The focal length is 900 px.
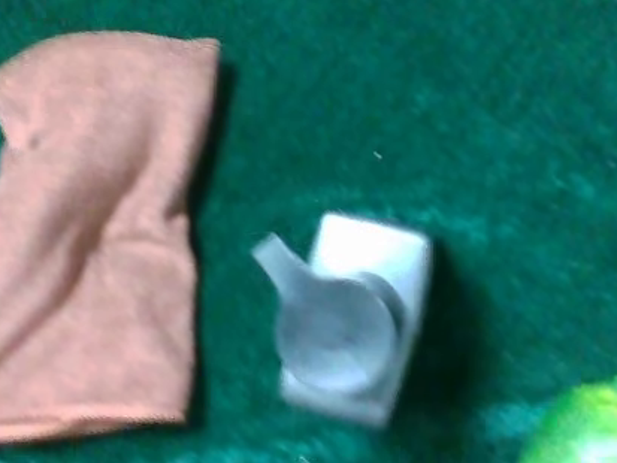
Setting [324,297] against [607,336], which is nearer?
[324,297]

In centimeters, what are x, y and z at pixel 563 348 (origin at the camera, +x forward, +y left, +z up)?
(35.6, -10.0, -4.6)

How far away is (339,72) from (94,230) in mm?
118

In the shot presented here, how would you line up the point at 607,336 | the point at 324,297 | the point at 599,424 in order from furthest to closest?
the point at 607,336, the point at 599,424, the point at 324,297

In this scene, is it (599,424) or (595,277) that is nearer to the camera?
(599,424)

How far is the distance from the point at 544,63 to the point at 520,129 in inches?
1.05

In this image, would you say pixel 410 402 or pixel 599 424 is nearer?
pixel 599 424

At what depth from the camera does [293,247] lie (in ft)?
1.215

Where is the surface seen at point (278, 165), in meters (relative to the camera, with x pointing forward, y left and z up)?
(0.371, 0.012, 0.027)

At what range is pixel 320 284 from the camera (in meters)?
0.236

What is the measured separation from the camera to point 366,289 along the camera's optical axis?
235mm

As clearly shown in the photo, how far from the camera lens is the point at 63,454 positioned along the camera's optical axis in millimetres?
386

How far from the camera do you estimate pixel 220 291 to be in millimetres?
376

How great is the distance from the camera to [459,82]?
0.361 meters

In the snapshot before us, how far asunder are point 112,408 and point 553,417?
0.547 ft

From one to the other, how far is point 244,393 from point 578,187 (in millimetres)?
158

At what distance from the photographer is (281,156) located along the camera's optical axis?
1.216 feet

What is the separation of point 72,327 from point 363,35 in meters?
0.166

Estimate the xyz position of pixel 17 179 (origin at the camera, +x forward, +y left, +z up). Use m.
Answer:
(0.344, 0.111, 0.020)

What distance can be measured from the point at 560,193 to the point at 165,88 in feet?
0.524

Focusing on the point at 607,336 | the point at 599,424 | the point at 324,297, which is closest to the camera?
the point at 324,297

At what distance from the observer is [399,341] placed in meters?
0.258

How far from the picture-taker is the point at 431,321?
363 millimetres
